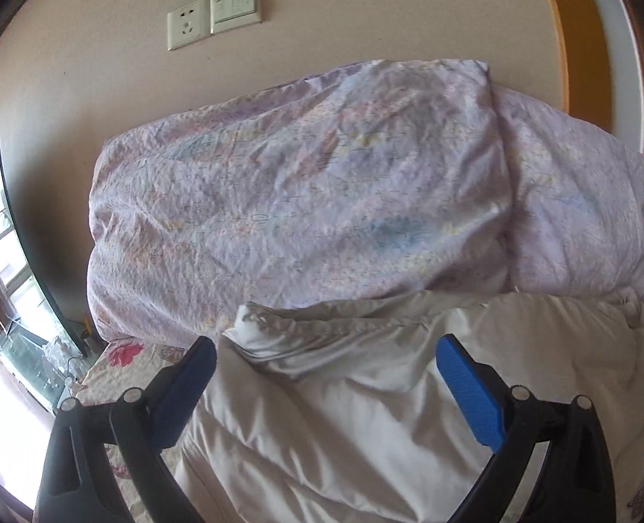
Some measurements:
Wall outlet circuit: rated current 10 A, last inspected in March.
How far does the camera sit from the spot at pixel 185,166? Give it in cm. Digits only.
27.1
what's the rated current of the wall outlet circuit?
The wall outlet circuit is rated at 10 A.
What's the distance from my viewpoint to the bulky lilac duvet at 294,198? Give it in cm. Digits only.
27.0
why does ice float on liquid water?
Ice is less dense than liquid water because its molecules spread into an open crystal structure when it freezes.
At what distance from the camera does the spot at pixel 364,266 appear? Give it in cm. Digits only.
26.4
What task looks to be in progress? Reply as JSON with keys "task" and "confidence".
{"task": "handling or arranging fabric on a bed", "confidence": "medium"}
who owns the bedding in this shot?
Can't tell from the photo.
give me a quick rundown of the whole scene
Two dark gripper arms reach in from the bottom over what looks like a bed, with a rumpled pale beige fabric between them and a lilac patterned cover behind it. A wall with an outlet and switch is at the top, and a bright area shows at the left edge.
